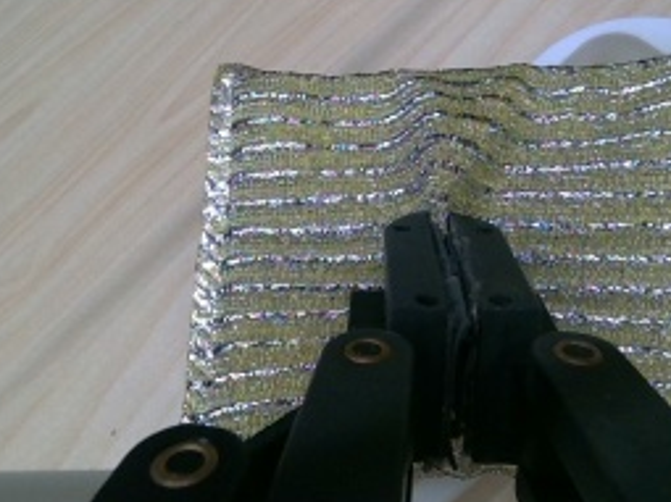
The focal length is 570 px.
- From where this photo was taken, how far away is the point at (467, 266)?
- 0.089 meters
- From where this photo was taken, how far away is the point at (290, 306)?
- 0.126 meters
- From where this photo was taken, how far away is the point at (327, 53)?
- 0.203 meters
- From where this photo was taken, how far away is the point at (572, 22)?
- 0.175 meters
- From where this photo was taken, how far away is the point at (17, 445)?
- 0.192 meters
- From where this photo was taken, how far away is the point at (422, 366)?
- 0.081 meters
